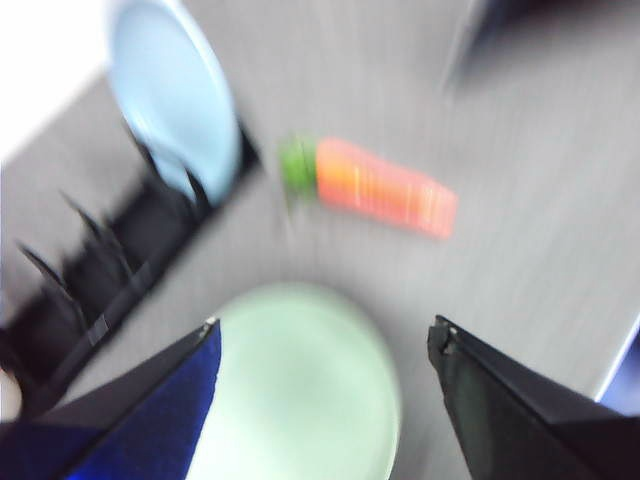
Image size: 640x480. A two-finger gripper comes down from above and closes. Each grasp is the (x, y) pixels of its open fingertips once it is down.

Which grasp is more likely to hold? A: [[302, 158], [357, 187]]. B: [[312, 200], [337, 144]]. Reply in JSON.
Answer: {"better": "B", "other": "blocked"}

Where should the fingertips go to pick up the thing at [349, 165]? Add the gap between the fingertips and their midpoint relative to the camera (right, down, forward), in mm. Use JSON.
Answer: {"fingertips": [[320, 199], [335, 148]], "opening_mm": 62, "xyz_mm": [1, -69, 465]}

